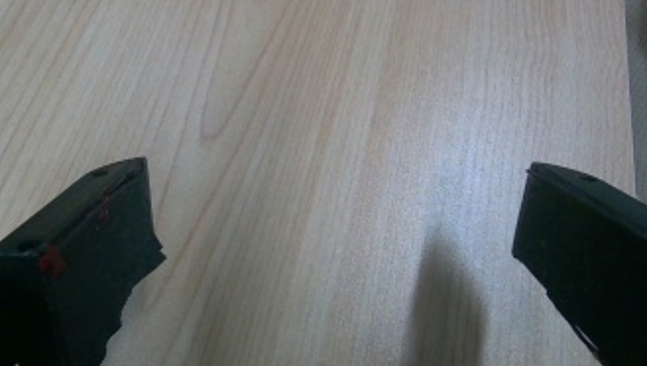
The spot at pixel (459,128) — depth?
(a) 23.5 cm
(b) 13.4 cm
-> (b) 13.4 cm
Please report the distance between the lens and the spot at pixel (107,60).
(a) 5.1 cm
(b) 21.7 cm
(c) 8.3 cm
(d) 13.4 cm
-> (d) 13.4 cm
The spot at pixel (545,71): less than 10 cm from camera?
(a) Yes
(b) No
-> (b) No
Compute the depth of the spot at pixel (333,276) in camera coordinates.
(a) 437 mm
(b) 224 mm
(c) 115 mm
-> (c) 115 mm
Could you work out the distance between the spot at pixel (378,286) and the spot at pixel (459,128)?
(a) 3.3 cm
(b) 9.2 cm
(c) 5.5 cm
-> (c) 5.5 cm
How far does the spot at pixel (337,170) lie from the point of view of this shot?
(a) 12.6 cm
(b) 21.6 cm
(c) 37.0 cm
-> (a) 12.6 cm
